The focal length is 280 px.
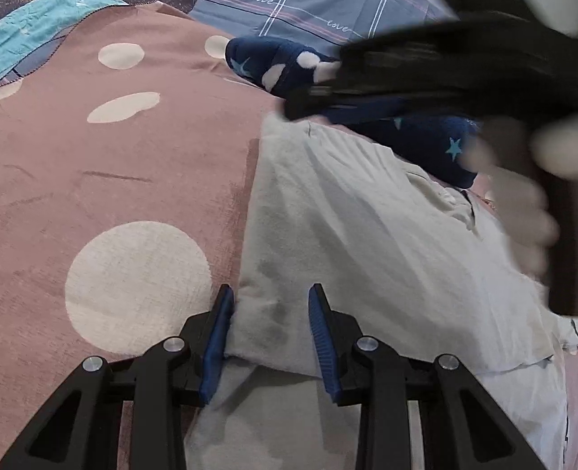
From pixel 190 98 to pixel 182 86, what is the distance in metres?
0.04

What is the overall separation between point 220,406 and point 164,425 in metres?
0.04

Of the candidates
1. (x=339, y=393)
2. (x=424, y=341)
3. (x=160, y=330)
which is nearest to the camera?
(x=339, y=393)

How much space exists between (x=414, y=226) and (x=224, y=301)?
171mm

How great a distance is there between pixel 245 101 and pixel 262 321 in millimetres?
232

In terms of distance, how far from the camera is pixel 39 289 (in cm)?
8.3

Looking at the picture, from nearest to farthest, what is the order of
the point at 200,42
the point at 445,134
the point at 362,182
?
the point at 362,182 → the point at 445,134 → the point at 200,42

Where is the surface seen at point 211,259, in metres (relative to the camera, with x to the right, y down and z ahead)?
(-0.037, 0.012, 0.130)

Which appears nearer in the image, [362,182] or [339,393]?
[339,393]

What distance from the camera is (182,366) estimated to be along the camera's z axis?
0.241 ft

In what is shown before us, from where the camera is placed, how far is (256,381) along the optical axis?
0.10 metres

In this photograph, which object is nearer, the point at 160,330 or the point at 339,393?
the point at 339,393

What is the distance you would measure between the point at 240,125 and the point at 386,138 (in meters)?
0.19

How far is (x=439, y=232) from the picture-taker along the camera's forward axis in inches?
8.97

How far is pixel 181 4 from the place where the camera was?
563 millimetres

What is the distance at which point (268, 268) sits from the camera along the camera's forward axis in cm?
13.0

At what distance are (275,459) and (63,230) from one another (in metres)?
0.14

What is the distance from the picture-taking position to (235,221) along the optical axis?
0.15 m

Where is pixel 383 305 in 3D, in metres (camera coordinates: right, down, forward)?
(0.053, 0.040, 0.146)

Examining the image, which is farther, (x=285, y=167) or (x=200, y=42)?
(x=200, y=42)

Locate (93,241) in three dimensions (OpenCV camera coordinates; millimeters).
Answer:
(-93, 4, 109)

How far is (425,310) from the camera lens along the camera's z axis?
15.9cm

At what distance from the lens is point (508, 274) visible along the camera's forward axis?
259 millimetres
